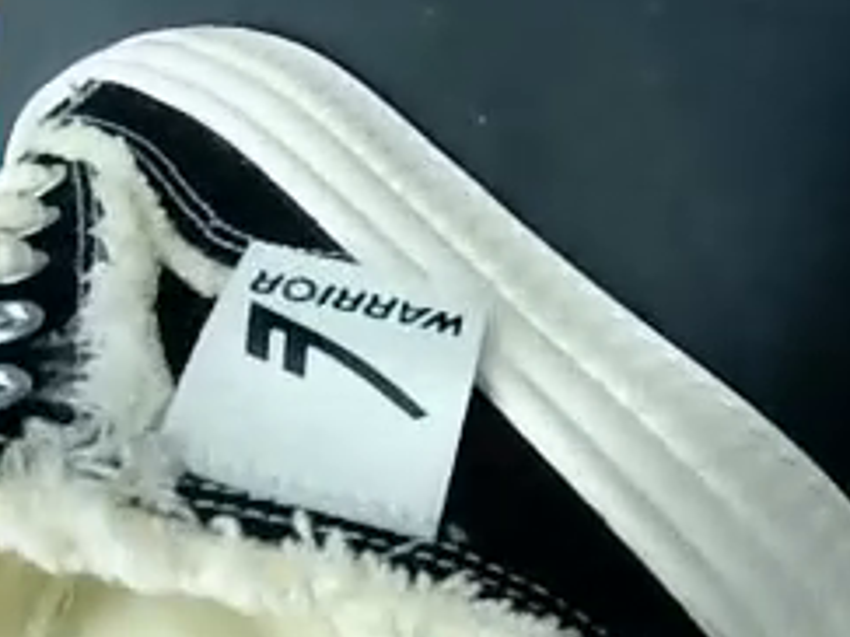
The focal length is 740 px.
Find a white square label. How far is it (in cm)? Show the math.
Location: (323, 379)
Endpoints: (198, 350), (462, 420)
Apparent span = sqrt((462 - 198)**2 + (420 - 350)**2) = 273 px
True span ~ 3.4 cm
Distance = focal length * true span / apparent span = 740 * 3.4 / 273 = 9.2 cm
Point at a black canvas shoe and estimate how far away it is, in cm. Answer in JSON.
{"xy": [582, 523], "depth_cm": 8.4}
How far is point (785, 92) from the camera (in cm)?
8.5
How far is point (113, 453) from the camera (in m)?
0.076
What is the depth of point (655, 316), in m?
0.111
